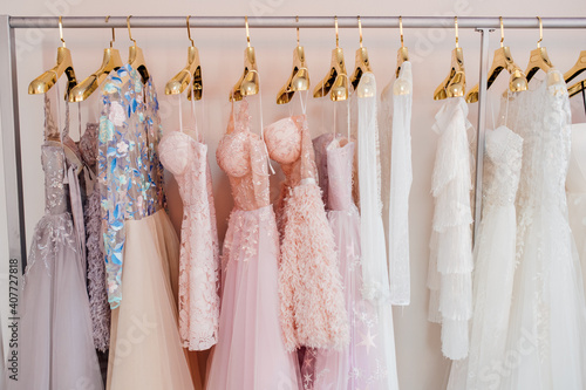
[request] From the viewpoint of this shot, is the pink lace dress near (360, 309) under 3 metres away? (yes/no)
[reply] Yes.
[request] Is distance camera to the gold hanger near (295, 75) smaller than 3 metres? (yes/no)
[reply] Yes.
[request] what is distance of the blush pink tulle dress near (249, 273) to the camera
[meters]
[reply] 1.63 metres.
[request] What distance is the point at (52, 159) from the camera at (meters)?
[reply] 1.59 metres.
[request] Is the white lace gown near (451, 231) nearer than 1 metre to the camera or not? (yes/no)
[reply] No.
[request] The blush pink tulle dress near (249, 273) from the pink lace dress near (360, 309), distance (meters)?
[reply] 0.34 metres.
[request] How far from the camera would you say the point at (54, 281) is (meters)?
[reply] 1.62 metres.
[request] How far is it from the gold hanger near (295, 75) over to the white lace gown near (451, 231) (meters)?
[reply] 0.66 metres.
